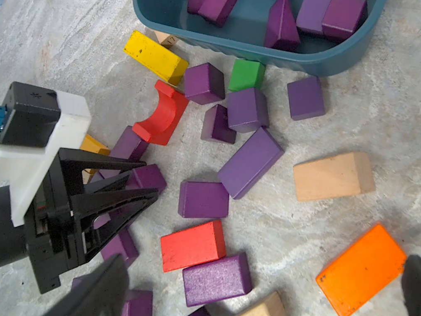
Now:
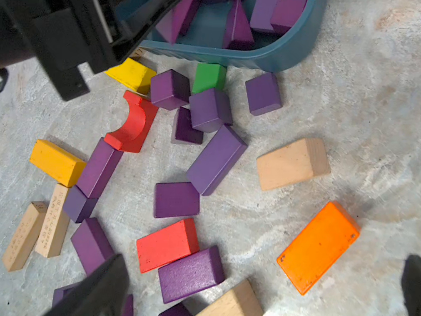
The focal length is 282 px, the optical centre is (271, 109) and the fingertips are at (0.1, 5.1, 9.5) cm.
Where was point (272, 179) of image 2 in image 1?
[311, 191]
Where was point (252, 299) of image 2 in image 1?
[283, 315]
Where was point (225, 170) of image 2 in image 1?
[260, 175]
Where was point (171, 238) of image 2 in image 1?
[198, 239]
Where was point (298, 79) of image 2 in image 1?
[344, 86]
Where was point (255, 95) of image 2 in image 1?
[298, 100]
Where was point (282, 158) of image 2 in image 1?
[324, 170]
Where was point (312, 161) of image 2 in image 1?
[359, 178]
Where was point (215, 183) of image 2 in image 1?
[247, 187]
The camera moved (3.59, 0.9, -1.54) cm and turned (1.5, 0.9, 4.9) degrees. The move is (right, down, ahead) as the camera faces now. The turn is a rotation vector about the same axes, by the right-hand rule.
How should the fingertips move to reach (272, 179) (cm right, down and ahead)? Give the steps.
Match in image 1: (311, 191)
Lens distortion: small
Without the rotation = (311, 191) rotated by (-1.5, -0.9, -4.9) degrees = (314, 195)
Disparity in x = 314 - 272 = 42 px
Pixels from centre = 314 - 271 = 43 px
Depth = (focal length * move right - pixels from centre * move ahead) / disparity = (282 * 3.59 - 43 * (-1.54)) / 42 = (1012.38 - (-66.22)) / 42 = 1078.6 / 42 = 25.7 cm
Right of the camera: about 0.1 cm
Down from the camera: about 6.0 cm
From the fingertips = (right, down, depth) - fingertips = (0.1, 6.0, 25.7) - (0.1, 5.1, 9.5) = (0.0, 0.9, 16.2) cm
Between the fingers? no
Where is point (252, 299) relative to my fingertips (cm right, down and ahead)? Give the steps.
Match in image 1: (283, 315)
Lens distortion: small
Without the rotation = (283, 315) rotated by (-1.5, -0.9, -4.9) degrees = (297, 325)
Disparity in x = 297 - 252 = 45 px
Pixels from centre = 297 - 271 = 26 px
Depth = (focal length * move right - pixels from centre * move ahead) / disparity = (282 * 3.59 - 26 * (-1.54)) / 45 = (1012.38 - (-40.04)) / 45 = 1052.42 / 45 = 23.4 cm
Right of the camera: about -1.5 cm
Down from the camera: about 14.8 cm
From the fingertips = (right, down, depth) - fingertips = (-1.5, 14.8, 23.4) - (0.1, 5.1, 9.5) = (-1.6, 9.7, 13.9) cm
Between the fingers? no
